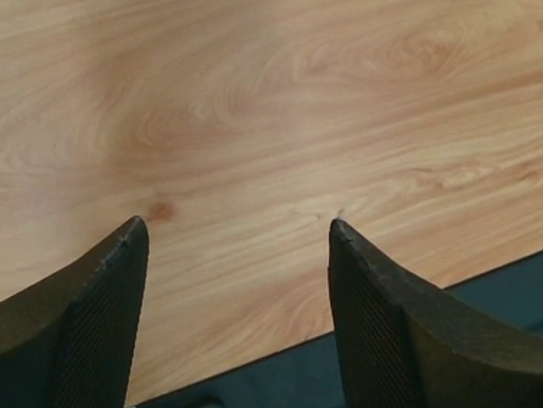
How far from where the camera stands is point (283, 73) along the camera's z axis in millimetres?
334

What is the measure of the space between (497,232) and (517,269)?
34mm

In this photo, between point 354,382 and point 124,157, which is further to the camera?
point 124,157

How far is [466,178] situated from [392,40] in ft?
0.36

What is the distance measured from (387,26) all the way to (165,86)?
0.14 metres

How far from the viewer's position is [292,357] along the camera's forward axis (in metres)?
0.38

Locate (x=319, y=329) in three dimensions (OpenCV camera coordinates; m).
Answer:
(0.031, 0.083, 0.383)

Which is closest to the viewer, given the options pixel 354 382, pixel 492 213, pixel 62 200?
pixel 354 382

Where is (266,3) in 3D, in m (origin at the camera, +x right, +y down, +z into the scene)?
(-0.003, -0.118, 0.320)

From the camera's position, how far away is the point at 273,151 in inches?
13.54

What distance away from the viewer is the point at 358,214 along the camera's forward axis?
37.1 cm

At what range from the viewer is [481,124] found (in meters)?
0.38

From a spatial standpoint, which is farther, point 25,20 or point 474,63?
point 474,63

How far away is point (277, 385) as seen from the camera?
14.99 inches

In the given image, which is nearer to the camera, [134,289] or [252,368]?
[134,289]

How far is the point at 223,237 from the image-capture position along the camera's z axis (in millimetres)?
348

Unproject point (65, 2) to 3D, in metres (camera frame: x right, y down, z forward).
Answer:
(-0.112, -0.109, 0.289)

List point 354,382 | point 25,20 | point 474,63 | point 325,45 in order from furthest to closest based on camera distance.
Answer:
1. point 474,63
2. point 325,45
3. point 25,20
4. point 354,382

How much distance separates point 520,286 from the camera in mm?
420

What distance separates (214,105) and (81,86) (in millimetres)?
77

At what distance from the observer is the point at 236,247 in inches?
13.86

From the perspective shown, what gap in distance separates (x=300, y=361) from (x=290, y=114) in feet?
0.54

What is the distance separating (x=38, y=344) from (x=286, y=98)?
283mm
